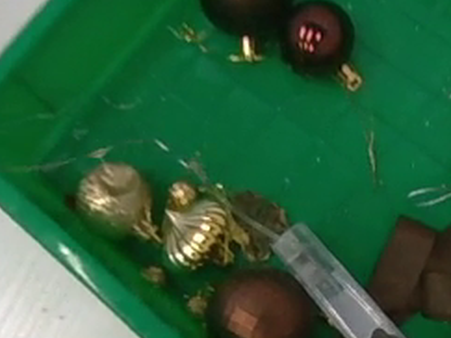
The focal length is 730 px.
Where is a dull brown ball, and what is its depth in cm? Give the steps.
Pixel: (258, 320)
Edge pixels: (206, 321), (314, 321)
Size in pixels = 314 - 206 = 108 px
True size ≈ 4.6 cm
Depth = focal length * true size / size in pixels = 730 * 4.6 / 108 = 31.1 cm
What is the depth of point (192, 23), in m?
0.386
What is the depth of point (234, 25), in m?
0.352
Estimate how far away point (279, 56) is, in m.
0.371
